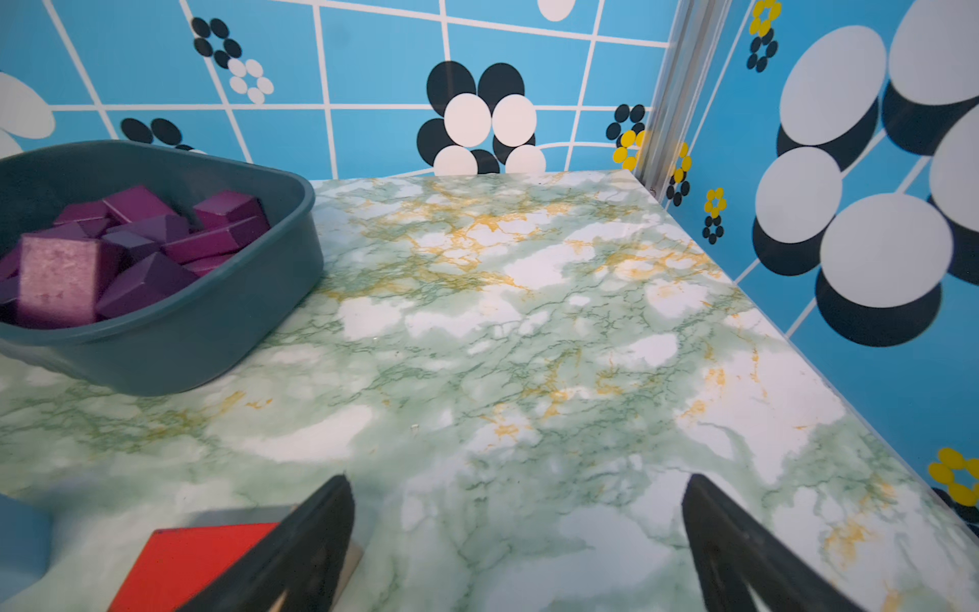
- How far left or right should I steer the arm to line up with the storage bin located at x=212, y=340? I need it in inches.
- Left 6.5 in
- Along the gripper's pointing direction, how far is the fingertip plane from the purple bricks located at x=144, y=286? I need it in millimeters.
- About 110 mm
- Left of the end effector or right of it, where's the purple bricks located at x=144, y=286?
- Left
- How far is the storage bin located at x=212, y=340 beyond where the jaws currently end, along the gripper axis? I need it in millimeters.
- About 95 mm
